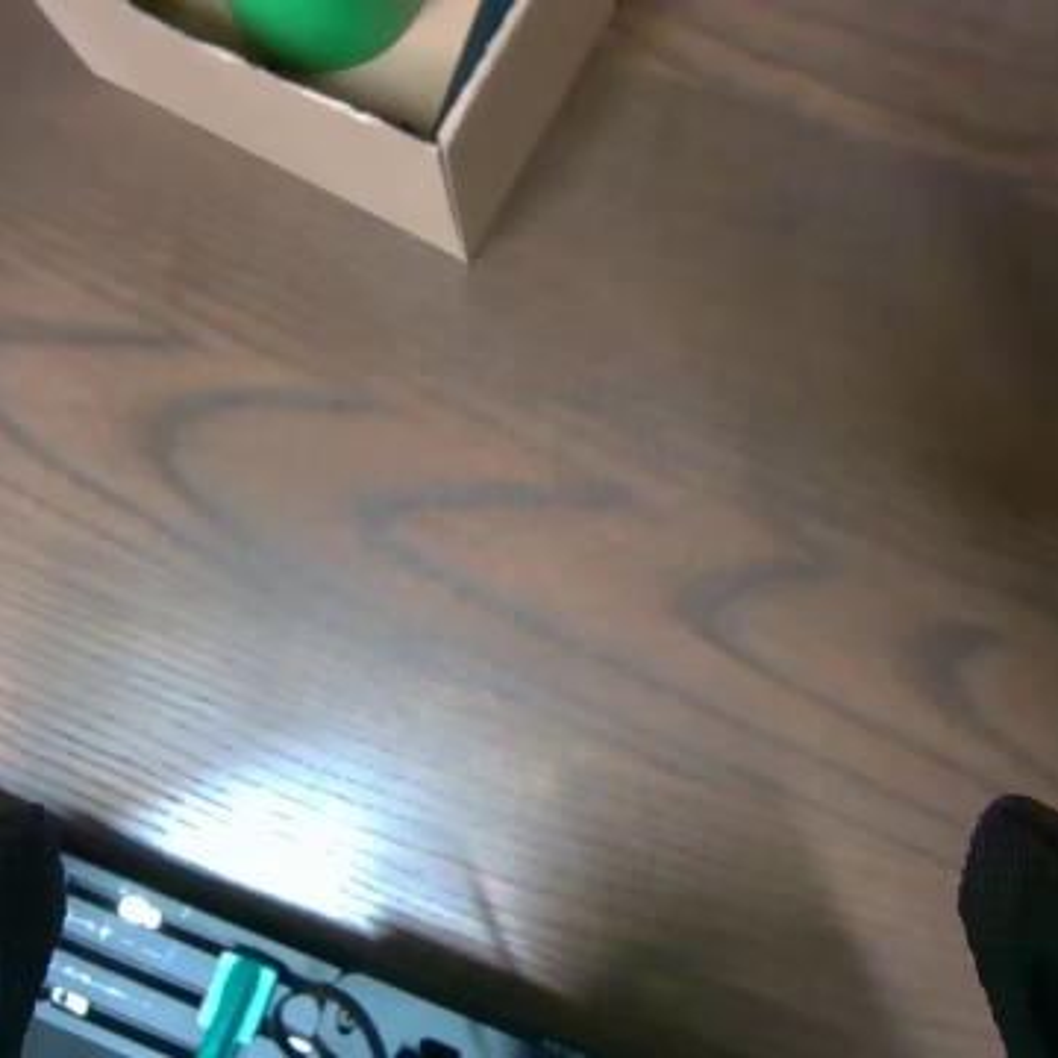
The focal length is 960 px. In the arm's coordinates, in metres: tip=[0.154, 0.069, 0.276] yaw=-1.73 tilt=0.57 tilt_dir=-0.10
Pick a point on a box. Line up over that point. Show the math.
Box: at (433, 180)
Where the gripper would land: (532, 716)
Offset right in the picture ≈ -0.036 m
Offset up in the picture ≈ 0.193 m
Picture right, in the arm's axes = (cos(yaw), sin(yaw)) = (cos(-1.73), sin(-1.73)) = (-0.159, -0.987)
Picture up, in the arm's axes = (-sin(yaw), cos(yaw)) = (0.987, -0.159)
Move = offset right × picture right + offset up × picture up = -0.036 × (-0.159, -0.987) + 0.193 × (0.987, -0.159) = (0.196, 0.005) m
Goal = tip + move = (0.154, 0.069) + (0.196, 0.005) = (0.350, 0.074) m
Distance to move = √(0.196² + 0.005²) = 0.196 m
Already lined up (within 0.02 m)? 0.196 ≥ 0.02, so no
